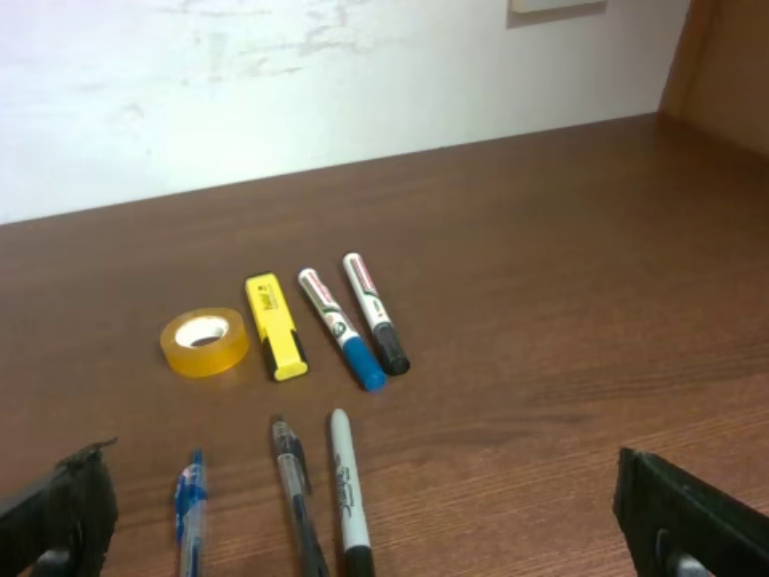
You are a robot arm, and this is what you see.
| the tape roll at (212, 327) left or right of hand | left |
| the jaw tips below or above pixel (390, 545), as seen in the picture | above |
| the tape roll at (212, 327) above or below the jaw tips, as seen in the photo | above |
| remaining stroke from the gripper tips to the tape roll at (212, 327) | 250 mm |
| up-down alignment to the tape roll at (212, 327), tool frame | down 108 mm |
